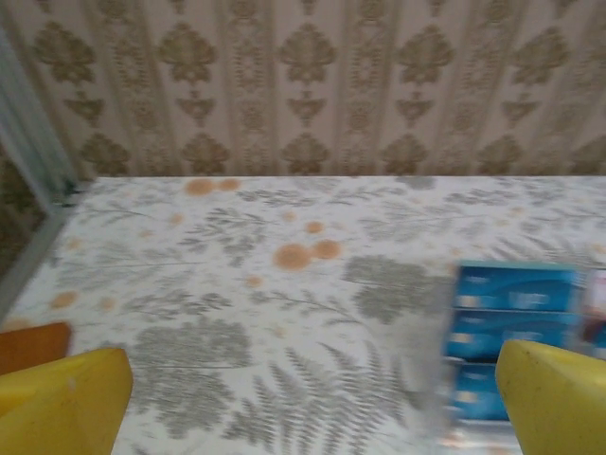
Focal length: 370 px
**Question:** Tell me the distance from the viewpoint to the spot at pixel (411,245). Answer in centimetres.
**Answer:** 43.2 cm

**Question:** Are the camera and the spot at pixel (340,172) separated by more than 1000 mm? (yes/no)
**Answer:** no

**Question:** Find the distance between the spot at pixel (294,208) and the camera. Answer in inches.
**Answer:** 18.8 in

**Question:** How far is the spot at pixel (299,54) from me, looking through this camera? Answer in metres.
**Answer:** 0.437 m

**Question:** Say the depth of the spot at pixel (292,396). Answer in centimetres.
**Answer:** 30.3 cm

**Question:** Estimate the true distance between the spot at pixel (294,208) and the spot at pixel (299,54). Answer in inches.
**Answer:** 7.3 in

